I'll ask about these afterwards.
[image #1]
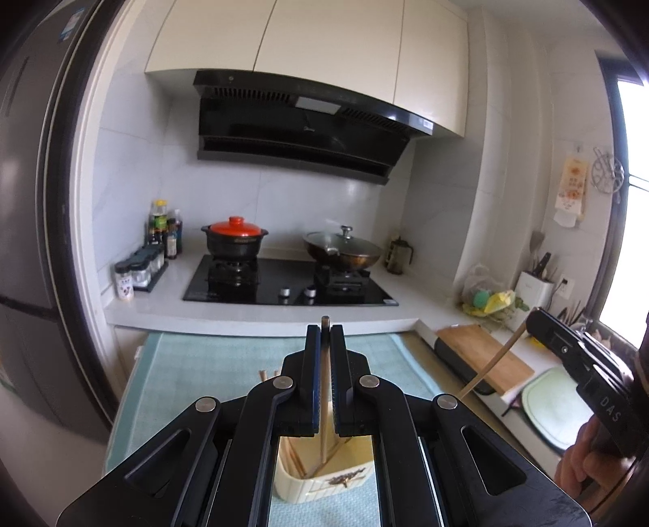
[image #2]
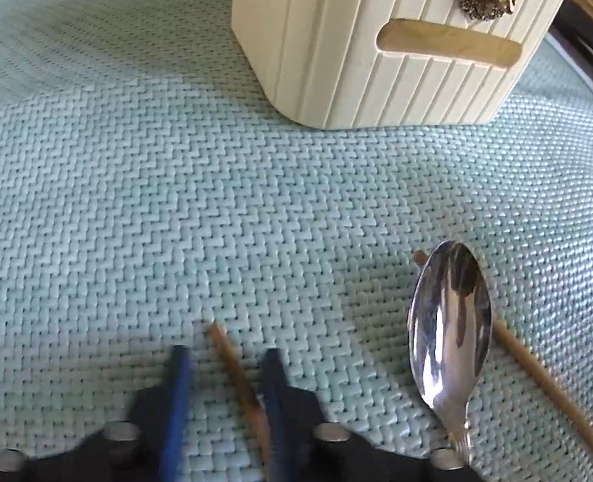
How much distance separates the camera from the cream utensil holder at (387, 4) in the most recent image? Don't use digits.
five inches
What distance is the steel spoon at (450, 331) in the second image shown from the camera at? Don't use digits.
five inches
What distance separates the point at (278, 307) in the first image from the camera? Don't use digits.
thirty inches
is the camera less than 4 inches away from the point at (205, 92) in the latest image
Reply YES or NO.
NO
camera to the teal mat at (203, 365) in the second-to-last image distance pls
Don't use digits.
twenty-one inches
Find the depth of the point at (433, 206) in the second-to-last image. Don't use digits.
forty-two inches
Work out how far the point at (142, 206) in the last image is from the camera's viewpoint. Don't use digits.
six inches
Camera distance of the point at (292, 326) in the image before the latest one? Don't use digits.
twenty-seven inches
